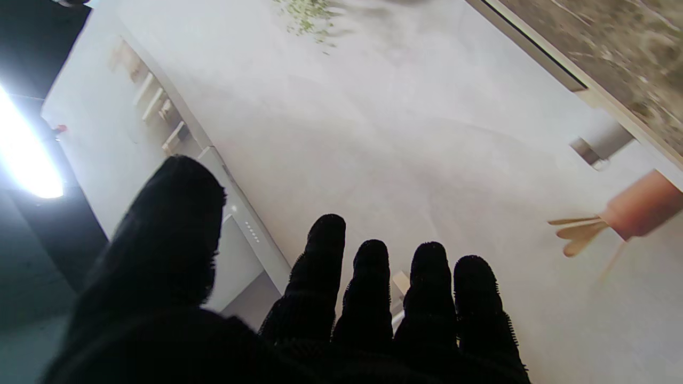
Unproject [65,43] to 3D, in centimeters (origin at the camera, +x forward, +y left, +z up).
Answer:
(266.9, 261.5, 143.1)

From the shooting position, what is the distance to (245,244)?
73.6cm

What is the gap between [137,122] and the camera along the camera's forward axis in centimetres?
91.5

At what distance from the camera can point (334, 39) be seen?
2.113 ft

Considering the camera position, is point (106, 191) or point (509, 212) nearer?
point (509, 212)

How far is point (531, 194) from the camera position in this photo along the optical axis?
1.639 ft

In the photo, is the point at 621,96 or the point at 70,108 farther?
the point at 70,108

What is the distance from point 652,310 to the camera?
1.434 feet

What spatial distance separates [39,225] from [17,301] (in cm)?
50.3

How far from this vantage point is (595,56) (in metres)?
0.34

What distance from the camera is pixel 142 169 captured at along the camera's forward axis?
0.91 metres

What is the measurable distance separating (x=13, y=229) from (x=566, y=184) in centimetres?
284.2

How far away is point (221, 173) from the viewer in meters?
0.77

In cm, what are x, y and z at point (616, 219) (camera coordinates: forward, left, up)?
(45.5, -42.7, -3.6)

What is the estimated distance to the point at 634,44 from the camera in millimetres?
278

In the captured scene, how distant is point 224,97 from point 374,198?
498 millimetres

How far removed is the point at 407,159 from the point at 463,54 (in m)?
0.21

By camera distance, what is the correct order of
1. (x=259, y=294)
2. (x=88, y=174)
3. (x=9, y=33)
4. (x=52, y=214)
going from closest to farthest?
(x=259, y=294)
(x=88, y=174)
(x=52, y=214)
(x=9, y=33)

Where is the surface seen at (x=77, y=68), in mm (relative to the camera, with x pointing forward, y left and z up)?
(1046, 980, 467)

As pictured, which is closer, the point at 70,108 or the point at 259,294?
the point at 259,294

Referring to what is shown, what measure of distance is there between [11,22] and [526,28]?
3.81 metres

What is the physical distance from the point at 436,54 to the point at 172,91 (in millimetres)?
746

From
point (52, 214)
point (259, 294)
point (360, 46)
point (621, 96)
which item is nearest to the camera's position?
point (621, 96)
